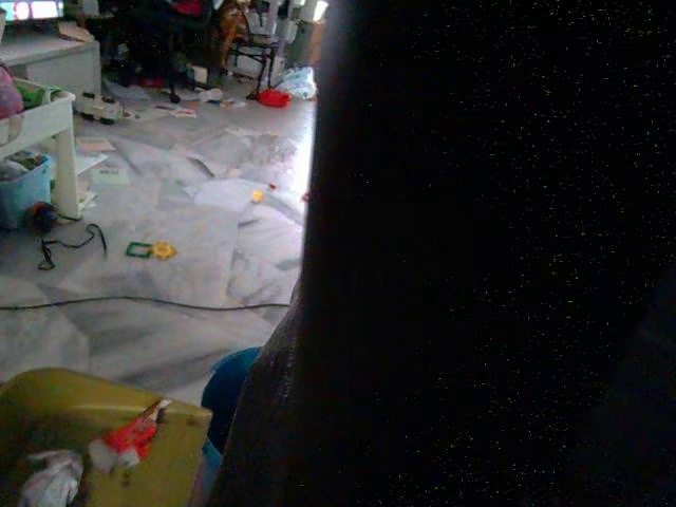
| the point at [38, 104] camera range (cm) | 112.6 |
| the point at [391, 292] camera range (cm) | 6.4 |
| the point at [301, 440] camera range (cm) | 6.8 |
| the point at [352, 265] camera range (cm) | 6.3 |
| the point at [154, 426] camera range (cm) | 58.1 |
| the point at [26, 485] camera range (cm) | 53.0 |
